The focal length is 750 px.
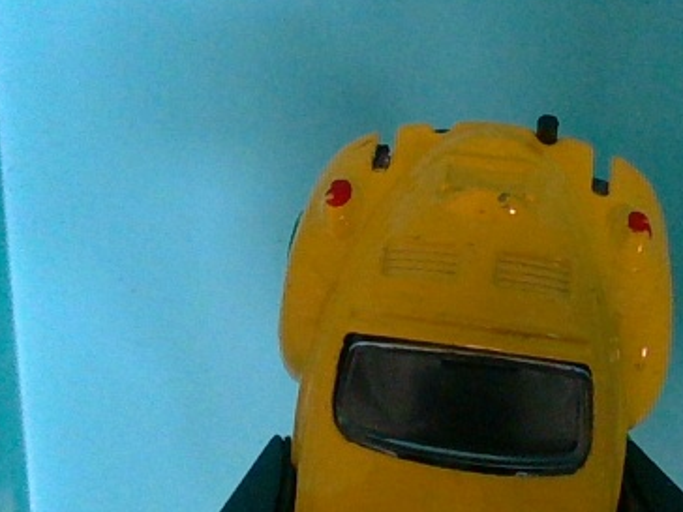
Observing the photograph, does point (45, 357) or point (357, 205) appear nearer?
point (357, 205)

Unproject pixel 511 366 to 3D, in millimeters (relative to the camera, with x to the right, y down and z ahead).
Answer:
(17, 11, 75)

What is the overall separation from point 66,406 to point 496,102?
0.105 metres

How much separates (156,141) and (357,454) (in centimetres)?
9.3

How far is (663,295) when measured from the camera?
0.083 meters

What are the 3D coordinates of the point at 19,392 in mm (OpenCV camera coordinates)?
(-64, 28, 151)

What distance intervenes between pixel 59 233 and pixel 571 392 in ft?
0.374

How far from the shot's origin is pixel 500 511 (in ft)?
0.244

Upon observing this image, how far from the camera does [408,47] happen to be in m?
0.139

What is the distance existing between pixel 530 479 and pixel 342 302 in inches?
1.05

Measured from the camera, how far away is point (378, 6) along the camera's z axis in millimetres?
140

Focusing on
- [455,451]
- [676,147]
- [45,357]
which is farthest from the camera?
[45,357]

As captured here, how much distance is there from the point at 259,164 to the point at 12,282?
2.18 inches

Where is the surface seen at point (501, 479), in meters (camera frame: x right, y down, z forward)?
(0.016, 0.023, 0.074)

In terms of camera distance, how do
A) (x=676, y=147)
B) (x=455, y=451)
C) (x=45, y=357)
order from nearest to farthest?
(x=455, y=451)
(x=676, y=147)
(x=45, y=357)

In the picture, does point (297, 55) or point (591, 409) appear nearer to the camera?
point (591, 409)

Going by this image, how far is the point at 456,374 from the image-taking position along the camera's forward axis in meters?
0.076

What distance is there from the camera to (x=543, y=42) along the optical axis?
0.440 ft

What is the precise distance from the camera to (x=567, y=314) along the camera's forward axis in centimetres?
7.7

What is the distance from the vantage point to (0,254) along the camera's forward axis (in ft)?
0.480

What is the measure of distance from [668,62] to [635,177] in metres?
0.057

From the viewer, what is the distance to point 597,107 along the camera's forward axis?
0.134 m

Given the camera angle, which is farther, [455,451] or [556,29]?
[556,29]
